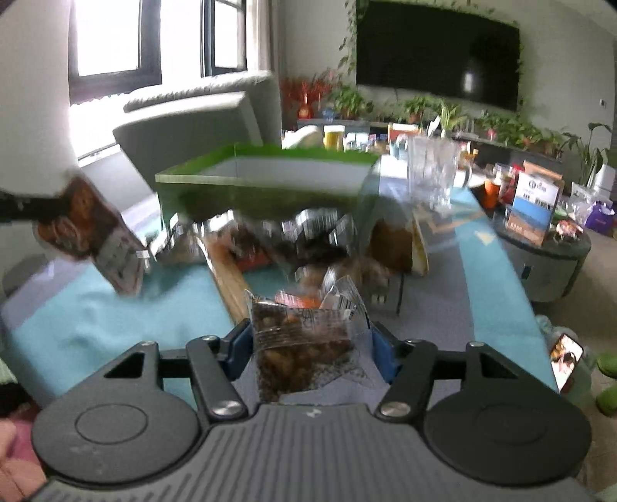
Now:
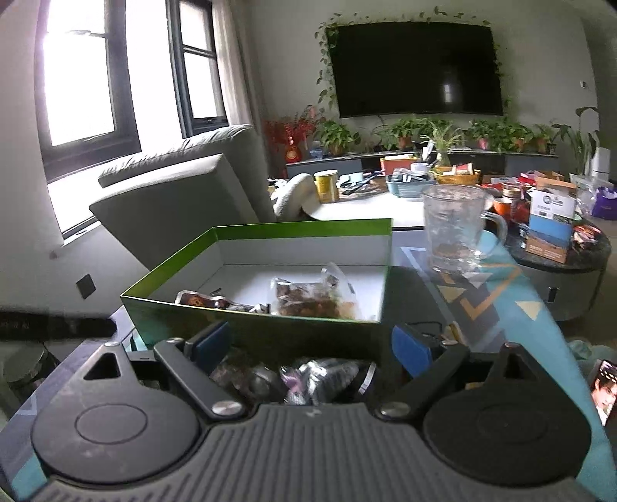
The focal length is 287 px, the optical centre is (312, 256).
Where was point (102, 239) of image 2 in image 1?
[114, 166]
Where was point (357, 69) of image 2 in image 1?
[381, 42]
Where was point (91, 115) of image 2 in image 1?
[119, 51]
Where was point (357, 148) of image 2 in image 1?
[368, 116]
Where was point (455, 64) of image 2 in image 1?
[477, 55]
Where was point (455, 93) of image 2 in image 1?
[474, 83]
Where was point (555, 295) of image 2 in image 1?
[528, 274]
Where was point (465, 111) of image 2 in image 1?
[480, 101]
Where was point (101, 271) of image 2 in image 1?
[111, 193]
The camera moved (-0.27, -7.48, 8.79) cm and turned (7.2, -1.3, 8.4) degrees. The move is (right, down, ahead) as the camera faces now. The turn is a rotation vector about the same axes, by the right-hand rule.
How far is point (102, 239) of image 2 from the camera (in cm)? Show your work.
Match in image 1: (114, 166)
Lens distortion: too large to triangulate
Depth ~ 107.9 cm
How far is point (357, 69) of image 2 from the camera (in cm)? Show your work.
Match in image 1: (381, 42)
Lens distortion: too large to triangulate
Depth ~ 218.1 cm
